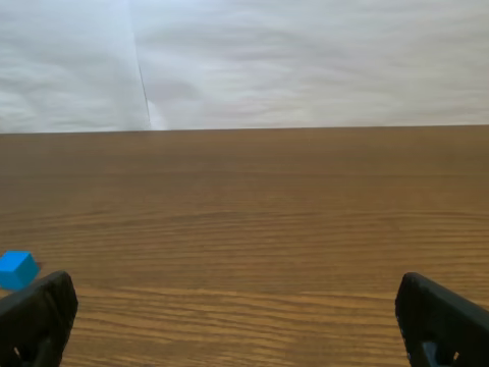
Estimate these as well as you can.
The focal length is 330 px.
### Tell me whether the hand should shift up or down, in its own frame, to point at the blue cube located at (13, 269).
down

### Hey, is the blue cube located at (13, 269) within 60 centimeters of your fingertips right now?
yep

